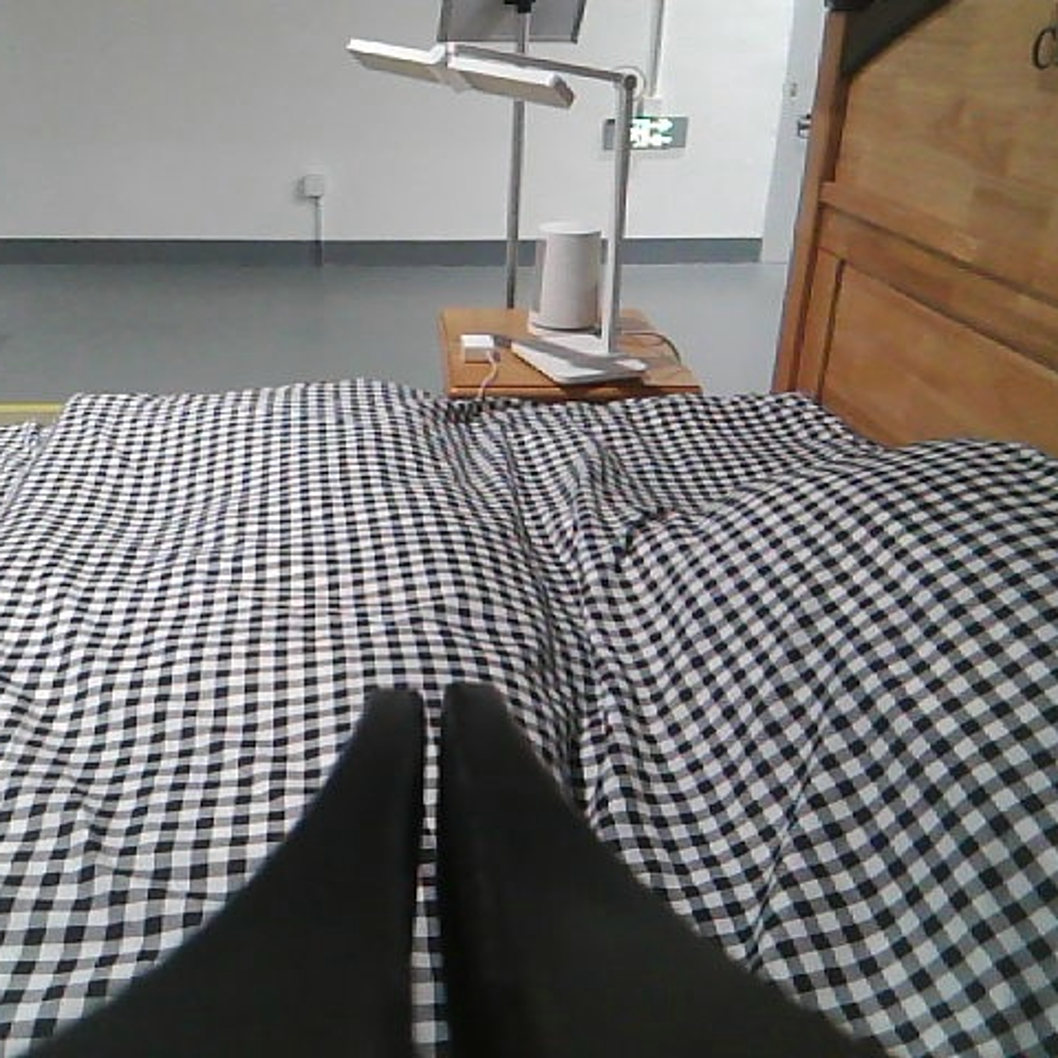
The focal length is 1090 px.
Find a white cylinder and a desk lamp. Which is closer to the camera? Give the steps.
White cylinder: at (567, 274), depth ≈ 186.7 cm
Desk lamp: at (486, 76), depth ≈ 139.4 cm
Depths: 139.4 < 186.7
Closer: desk lamp
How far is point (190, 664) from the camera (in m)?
0.813
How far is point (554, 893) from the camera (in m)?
0.076
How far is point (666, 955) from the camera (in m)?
0.068
